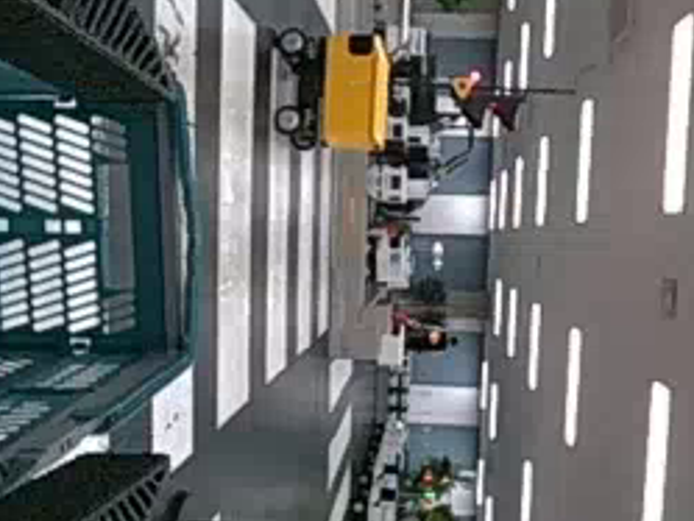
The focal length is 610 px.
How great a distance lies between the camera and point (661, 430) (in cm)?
380.5

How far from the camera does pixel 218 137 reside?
3105 millimetres

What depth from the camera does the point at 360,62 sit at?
159.05 inches

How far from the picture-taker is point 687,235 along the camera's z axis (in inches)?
142.05

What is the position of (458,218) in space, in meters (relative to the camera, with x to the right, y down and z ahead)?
(2.594, -0.961, 13.817)

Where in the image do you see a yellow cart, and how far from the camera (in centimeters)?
(355, 90), 409.3 centimeters

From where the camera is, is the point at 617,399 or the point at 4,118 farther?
the point at 617,399

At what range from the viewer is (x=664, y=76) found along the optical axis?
13.539ft

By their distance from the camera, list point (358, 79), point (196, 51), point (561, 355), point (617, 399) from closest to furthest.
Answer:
1. point (196, 51)
2. point (358, 79)
3. point (617, 399)
4. point (561, 355)

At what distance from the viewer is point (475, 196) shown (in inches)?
541.67

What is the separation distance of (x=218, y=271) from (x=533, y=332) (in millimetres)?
6284

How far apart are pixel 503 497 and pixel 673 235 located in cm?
745.7

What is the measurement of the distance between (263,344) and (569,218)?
13.765ft

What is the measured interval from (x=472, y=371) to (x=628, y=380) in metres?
9.405

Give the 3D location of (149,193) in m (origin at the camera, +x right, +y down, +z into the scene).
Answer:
(-0.133, -0.045, 0.424)

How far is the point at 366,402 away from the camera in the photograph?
1063.6 cm

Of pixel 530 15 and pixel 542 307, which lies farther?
pixel 530 15

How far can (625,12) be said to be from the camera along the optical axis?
16.305 ft
